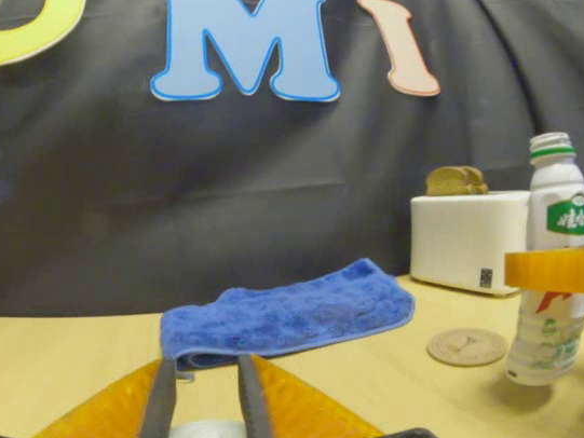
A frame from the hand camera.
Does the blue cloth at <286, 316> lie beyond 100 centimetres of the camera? No
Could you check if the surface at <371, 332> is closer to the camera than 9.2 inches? No
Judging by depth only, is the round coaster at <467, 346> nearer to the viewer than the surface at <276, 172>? Yes
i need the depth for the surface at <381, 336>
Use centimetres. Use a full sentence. The camera sees the surface at <381, 336> at a depth of 41.8 centimetres.
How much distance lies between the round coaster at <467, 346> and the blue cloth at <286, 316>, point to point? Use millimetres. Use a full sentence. The distance separating the round coaster at <467, 346> and the blue cloth at <286, 316> is roughly 237 millimetres.
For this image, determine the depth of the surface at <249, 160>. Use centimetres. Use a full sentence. Looking through the camera, the surface at <249, 160> is about 56.7 centimetres away.
